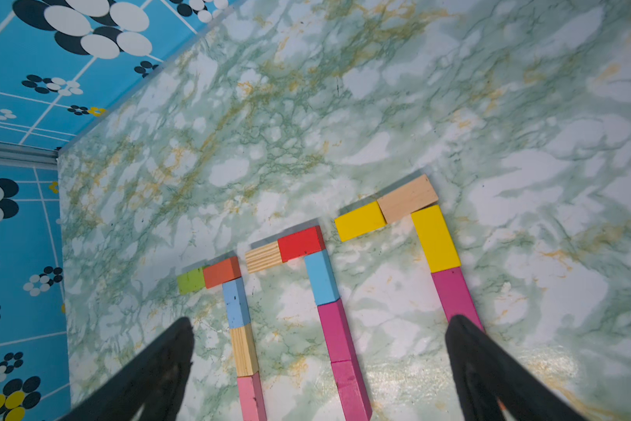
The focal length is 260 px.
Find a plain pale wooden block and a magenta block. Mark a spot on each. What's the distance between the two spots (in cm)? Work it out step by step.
Plain pale wooden block: pixel (416, 195), depth ≈ 28.0 cm
Magenta block: pixel (450, 282), depth ≈ 25.9 cm
Offset across the image ≈ 8.4 cm
Depth offset = 28.0 - 25.9 = 2.1 cm
Straight-line distance = √(offset across the image² + depth offset²) = √(8.4² + 2.1²) = 8.7 cm
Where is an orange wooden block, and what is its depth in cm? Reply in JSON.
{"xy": [222, 272], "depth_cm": 38.3}
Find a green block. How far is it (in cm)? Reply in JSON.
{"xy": [191, 281], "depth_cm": 40.7}
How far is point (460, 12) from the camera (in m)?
0.29
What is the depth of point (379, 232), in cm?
30.6
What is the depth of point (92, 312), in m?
0.54
